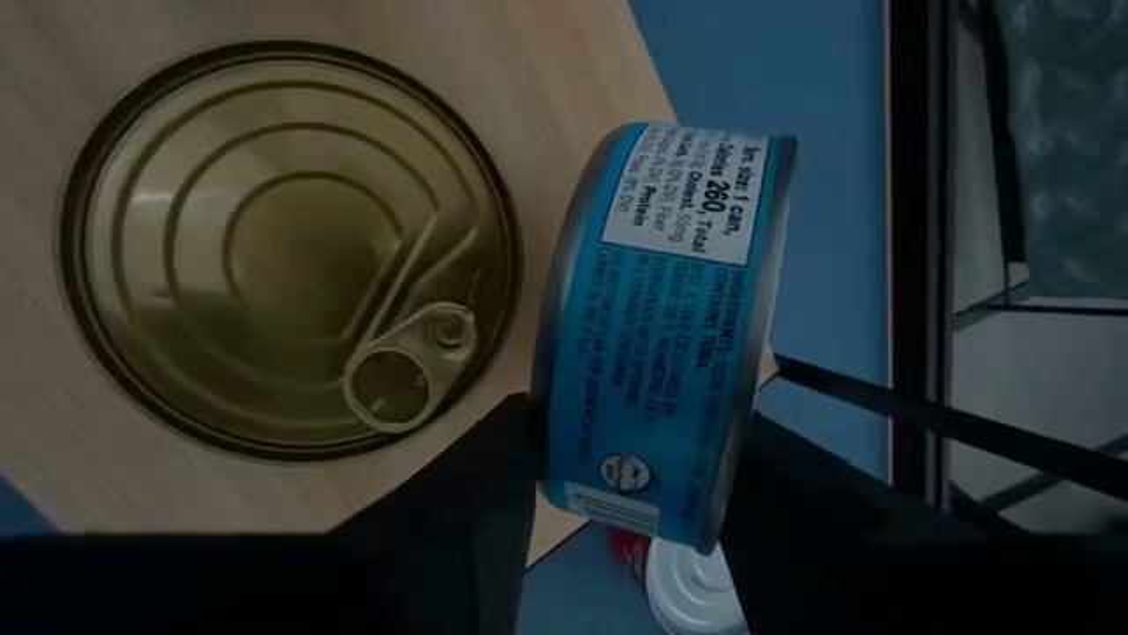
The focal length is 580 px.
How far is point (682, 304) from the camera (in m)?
0.083
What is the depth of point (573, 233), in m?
0.090
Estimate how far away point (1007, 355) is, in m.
1.668
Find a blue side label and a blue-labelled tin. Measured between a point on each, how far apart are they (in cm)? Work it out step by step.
Blue side label: at (637, 406), depth ≈ 8.5 cm
Blue-labelled tin: at (656, 302), depth ≈ 8.4 cm
Offset across the image ≈ 1.6 cm
Depth offset = 8.5 - 8.4 = 0.1 cm
Distance = √(offset across the image² + depth offset²) = √(1.6² + 0.1²) = 1.6 cm
